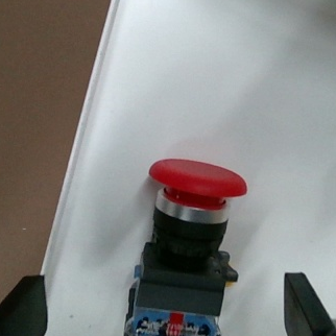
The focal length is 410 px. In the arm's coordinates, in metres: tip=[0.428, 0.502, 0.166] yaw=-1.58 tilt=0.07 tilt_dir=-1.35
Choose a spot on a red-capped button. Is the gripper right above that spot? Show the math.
Red-capped button: at (186, 237)
Spot straight below the gripper: (164, 281)
Error right in the image ≈ 0.008 m
Error up in the image ≈ 0.022 m
Image right, in the arm's axes = (cos(yaw), sin(yaw)) = (cos(-1.58), sin(-1.58)) = (-0.009, -1.000)
Image up, in the arm's axes = (-sin(yaw), cos(yaw)) = (1.000, -0.009)
Move = error right * image right + error up * image up = 0.008 * (-0.009, -1.000) + 0.022 * (1.000, -0.009) = (0.022, -0.008) m
Target = tip + move = (0.428, 0.502) + (0.022, -0.008) = (0.450, 0.494) m
Length of the move = sqrt(0.022^2 + (-0.008)^2) = 0.023 m
Lined up (within 0.02 m)? 0.023 >= 0.02, so no
